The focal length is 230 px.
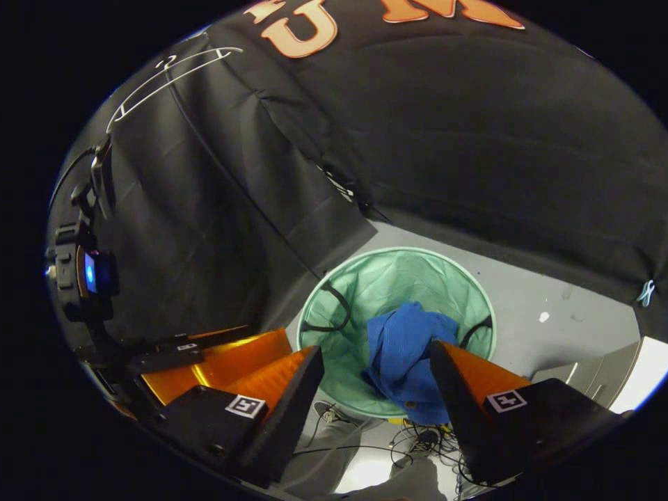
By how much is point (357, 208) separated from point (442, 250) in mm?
445

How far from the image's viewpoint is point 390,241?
1002 mm

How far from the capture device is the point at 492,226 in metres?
0.644

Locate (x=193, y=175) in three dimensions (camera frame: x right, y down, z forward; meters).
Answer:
(-0.590, -0.342, 0.738)

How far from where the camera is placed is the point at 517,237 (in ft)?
1.951

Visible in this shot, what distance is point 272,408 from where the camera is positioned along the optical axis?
7.7 centimetres

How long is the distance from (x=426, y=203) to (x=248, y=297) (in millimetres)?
958

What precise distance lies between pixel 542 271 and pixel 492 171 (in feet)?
1.618

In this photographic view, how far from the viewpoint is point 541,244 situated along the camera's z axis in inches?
20.78

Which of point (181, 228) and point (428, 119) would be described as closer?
point (428, 119)

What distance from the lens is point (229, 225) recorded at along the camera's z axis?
2.978 ft

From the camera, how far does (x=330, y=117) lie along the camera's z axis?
28.90 inches

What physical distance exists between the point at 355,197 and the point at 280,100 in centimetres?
63.9

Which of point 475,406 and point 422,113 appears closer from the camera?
point 475,406

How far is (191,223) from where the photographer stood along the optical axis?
0.805 m

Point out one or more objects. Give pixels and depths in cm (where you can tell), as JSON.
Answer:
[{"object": "grey floor", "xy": [550, 291], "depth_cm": 52.2}, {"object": "round green mesh laundry hamper", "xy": [348, 333]}, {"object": "white wire hanger", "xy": [160, 76]}]

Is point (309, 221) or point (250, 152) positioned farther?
point (309, 221)

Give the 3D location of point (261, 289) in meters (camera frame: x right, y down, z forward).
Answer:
(-0.373, 0.216, 1.074)
